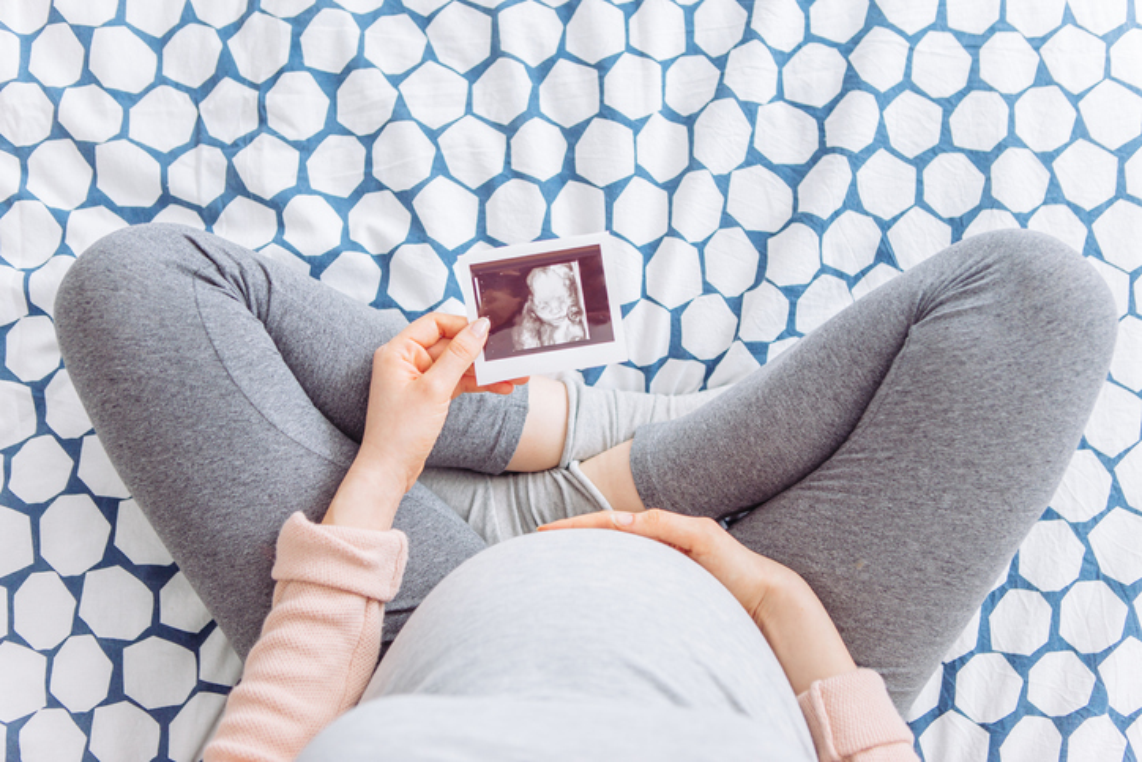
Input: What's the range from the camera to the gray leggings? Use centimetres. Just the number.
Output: 73.1
